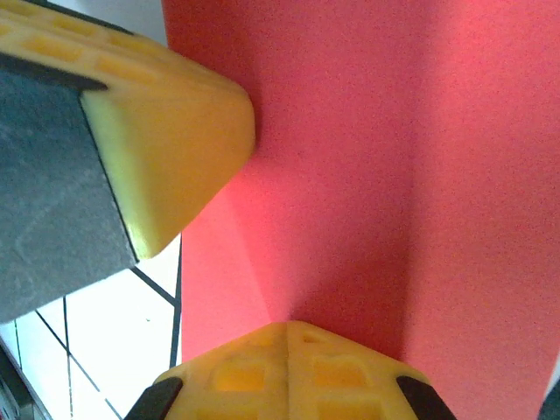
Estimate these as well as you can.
**Question:** What depth would a depth sensor at the camera report for the spot at pixel (332, 179)?
**Answer:** 7.4 cm

**Question:** How far off is the spot at pixel (290, 132) from the spot at pixel (430, 155)?
**Answer:** 3.1 cm

**Question:** Let me know whether the spot at pixel (430, 155) is farther from the camera than 9 cm. Answer yes or no.
**Answer:** no

**Question:** When you look at this photo, can you tell me which of the two, the spot at pixel (122, 312) or the spot at pixel (258, 368), is positioned farther away from the camera that took it?
**Answer:** the spot at pixel (122, 312)

**Question:** Estimate the distance between the camera and the spot at pixel (476, 198).
**Answer:** 5.9 cm

